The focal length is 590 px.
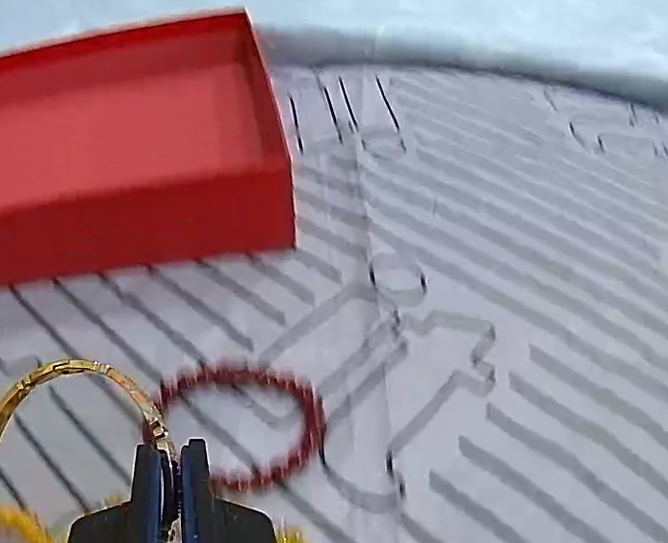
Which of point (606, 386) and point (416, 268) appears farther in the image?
point (416, 268)

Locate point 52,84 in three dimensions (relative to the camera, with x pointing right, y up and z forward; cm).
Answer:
(-21.8, 15.6, 42.6)

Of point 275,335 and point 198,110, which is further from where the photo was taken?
point 198,110

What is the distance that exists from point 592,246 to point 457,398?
12.8 cm

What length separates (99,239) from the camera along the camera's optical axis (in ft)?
0.833

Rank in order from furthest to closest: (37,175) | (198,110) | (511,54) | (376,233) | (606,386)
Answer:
(511,54)
(198,110)
(37,175)
(376,233)
(606,386)

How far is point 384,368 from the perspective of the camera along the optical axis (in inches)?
9.35

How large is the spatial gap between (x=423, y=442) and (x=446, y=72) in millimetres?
316

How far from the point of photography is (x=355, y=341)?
9.74 inches

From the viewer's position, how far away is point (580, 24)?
0.471 meters

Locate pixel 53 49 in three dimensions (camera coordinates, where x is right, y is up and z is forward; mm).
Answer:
(-210, 181, 411)

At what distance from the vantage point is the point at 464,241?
295 mm

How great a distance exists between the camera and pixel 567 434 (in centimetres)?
21.4

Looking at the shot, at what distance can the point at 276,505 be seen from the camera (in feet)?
0.633

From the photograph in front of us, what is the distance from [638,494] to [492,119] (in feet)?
0.866

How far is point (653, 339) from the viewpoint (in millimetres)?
248

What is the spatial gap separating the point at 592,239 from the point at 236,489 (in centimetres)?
22.2

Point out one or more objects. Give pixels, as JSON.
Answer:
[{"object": "dark red bead bracelet", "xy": [246, 431]}, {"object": "thin gold bangle", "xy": [15, 412]}]
